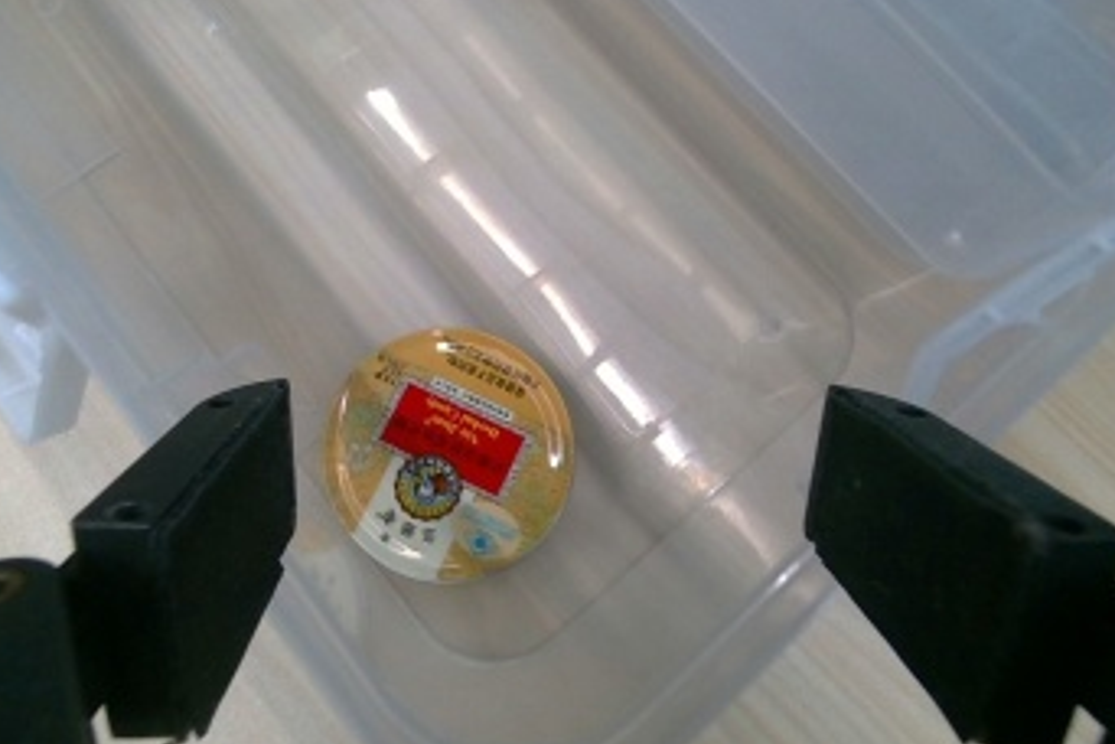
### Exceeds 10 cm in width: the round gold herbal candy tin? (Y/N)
N.

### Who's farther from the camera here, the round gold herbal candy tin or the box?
The box.

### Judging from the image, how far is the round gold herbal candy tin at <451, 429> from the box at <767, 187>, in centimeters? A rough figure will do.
14 cm.

